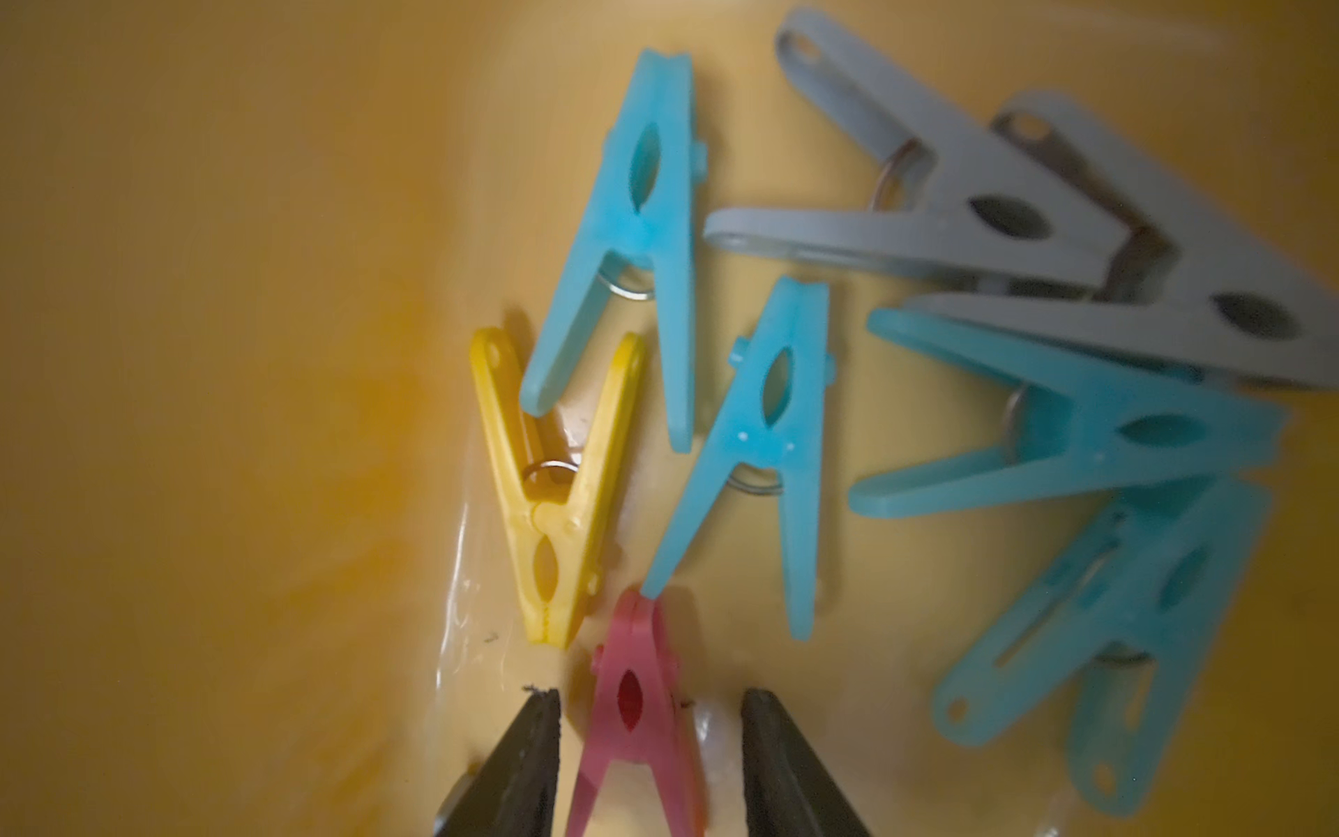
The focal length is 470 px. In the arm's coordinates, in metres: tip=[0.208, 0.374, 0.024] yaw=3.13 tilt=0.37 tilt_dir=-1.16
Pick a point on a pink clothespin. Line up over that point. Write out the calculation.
Pink clothespin: at (632, 730)
Spot straight below the gripper: (652, 710)
Offset right in the picture: about -0.002 m
Offset up in the picture: about 0.000 m
Picture right, in the arm's axes = (cos(yaw), sin(yaw)) = (cos(3.13), sin(3.13)) = (-1.000, 0.012)
Picture up, in the arm's axes = (-sin(yaw), cos(yaw)) = (-0.012, -1.000)
Move = offset right * picture right + offset up * picture up = -0.002 * (-1.000, 0.012) + 0.000 * (-0.012, -1.000) = (0.002, 0.000) m
Target = tip + move = (0.208, 0.374) + (0.002, 0.000) = (0.210, 0.374) m
Length of the move = sqrt(0.002^2 + 0.000^2) = 0.002 m
Lined up before the move (within 0.02 m)? 0.002 < 0.02, so yes
